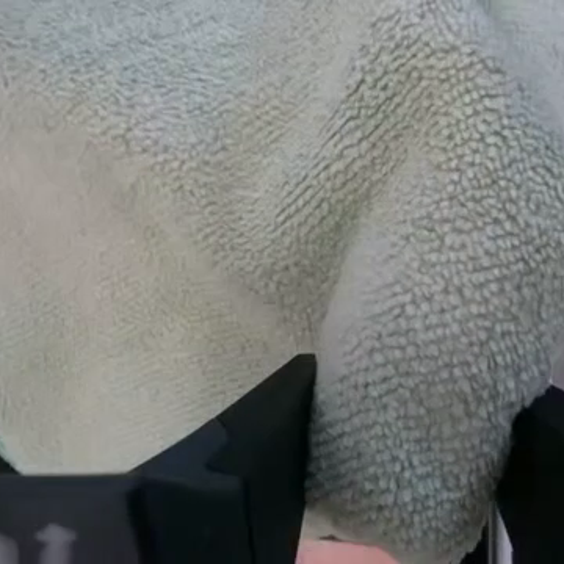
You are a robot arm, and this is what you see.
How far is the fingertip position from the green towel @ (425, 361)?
Around 3.2cm, I'd say.
